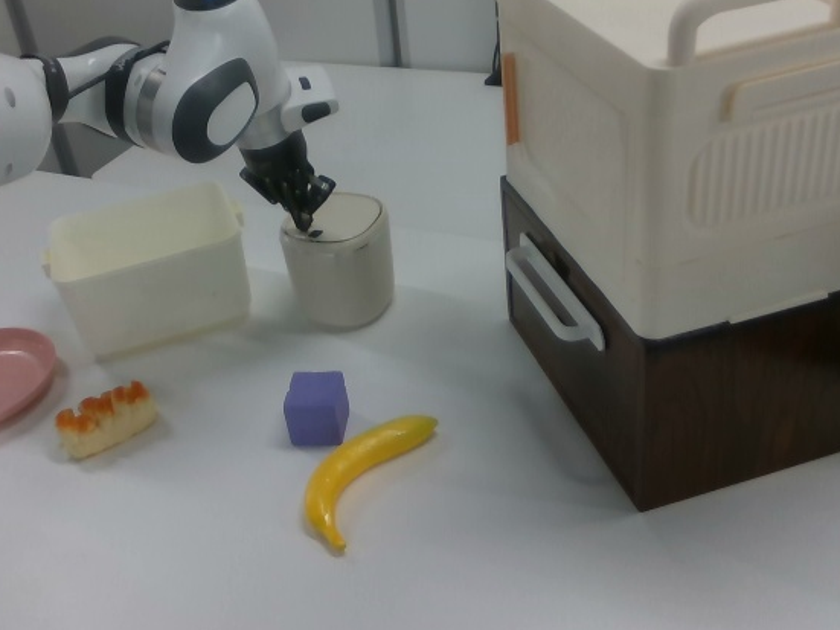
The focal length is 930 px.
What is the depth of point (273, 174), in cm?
104.4
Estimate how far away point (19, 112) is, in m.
0.685
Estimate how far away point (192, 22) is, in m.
0.872
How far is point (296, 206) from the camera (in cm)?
112.1
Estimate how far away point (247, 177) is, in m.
1.123
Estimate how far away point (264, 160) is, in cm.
102.8
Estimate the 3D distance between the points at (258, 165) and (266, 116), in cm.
8.1
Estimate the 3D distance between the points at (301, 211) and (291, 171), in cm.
8.8
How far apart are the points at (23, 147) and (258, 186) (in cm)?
45.0
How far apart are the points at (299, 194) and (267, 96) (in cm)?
17.8
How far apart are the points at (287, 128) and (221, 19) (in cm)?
15.8
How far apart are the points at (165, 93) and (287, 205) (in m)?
0.292
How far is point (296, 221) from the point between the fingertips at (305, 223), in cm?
2.0
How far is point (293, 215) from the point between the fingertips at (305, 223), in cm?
3.1
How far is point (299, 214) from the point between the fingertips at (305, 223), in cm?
3.3
